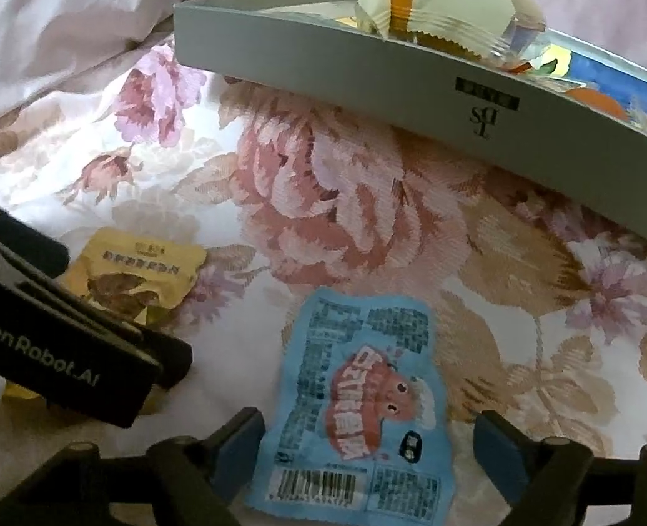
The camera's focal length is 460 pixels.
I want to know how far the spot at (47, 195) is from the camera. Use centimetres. Approximately 25.2 centimetres
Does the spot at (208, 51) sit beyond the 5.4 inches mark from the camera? Yes
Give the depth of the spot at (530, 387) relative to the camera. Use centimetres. Approximately 16.3 centimetres
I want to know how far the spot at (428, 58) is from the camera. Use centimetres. Approximately 15.1 centimetres
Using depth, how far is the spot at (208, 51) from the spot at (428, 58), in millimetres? Approximately 126 millimetres
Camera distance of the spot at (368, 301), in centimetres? Approximately 18.4 centimetres
